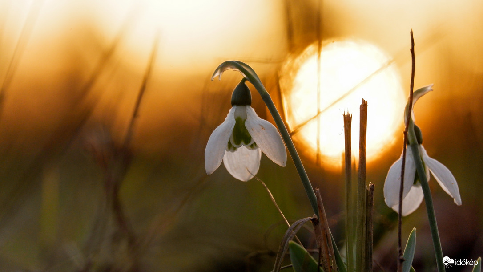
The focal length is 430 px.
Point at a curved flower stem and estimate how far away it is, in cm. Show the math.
Position in the image: (276, 119)
Edge pixels: (235, 60), (317, 217)
Apparent size = sqrt((317 - 235)**2 + (217 - 60)**2) = 177 px
True size ~ 5.6 cm
Depth = focal length * true size / apparent size = 430 * 5.6 / 177 = 13.6 cm
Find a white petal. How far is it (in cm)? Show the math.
Position in the image: (219, 143)
Edge pixels: (207, 173), (235, 106)
Apparent size = sqrt((235 - 207)**2 + (173 - 106)**2) = 73 px
True size ~ 2.5 cm
Depth = focal length * true size / apparent size = 430 * 2.5 / 73 = 14.7 cm
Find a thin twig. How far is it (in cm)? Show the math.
Position in the image: (274, 203)
Edge pixels: (249, 171), (301, 243)
Apparent size = sqrt((301 - 249)**2 + (243 - 171)**2) = 89 px
True size ~ 3.0 cm
Depth = focal length * true size / apparent size = 430 * 3.0 / 89 = 14.5 cm
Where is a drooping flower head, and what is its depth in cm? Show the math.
Position in the image: (412, 175)
Edge pixels: (412, 211), (426, 86)
Apparent size = sqrt((426 - 412)**2 + (211 - 86)**2) = 126 px
True size ~ 4.4 cm
Depth = focal length * true size / apparent size = 430 * 4.4 / 126 = 15.0 cm
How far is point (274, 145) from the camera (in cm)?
14.4
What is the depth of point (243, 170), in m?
0.17
